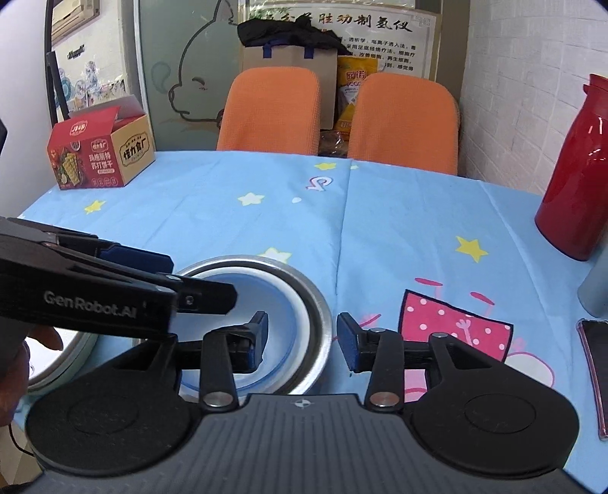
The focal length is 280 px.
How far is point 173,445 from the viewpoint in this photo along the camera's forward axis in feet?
0.128

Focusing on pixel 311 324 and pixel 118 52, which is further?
pixel 118 52

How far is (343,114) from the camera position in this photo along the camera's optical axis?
113.1 cm

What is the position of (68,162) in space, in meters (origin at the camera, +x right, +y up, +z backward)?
(-0.485, 0.174, -0.410)

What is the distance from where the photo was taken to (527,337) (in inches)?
8.22

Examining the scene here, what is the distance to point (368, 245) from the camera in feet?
1.041

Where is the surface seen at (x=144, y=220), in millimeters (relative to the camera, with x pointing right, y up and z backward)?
(-229, 38, -357)

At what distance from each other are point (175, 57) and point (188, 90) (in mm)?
230

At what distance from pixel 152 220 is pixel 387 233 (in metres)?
0.316

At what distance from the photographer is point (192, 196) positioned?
0.405m

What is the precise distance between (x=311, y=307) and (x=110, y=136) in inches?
17.71

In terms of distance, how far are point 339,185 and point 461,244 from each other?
20.0 cm

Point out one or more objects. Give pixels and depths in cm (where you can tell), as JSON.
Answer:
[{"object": "red snack box", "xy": [99, 152], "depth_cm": 39.5}, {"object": "nested bowls", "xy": [296, 304], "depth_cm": 19.2}, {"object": "phone", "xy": [598, 365]}]

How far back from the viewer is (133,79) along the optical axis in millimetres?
1318

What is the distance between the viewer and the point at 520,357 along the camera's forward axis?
0.193m

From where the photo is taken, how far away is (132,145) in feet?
1.456

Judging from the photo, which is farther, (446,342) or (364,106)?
(364,106)

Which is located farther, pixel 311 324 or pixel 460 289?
pixel 460 289
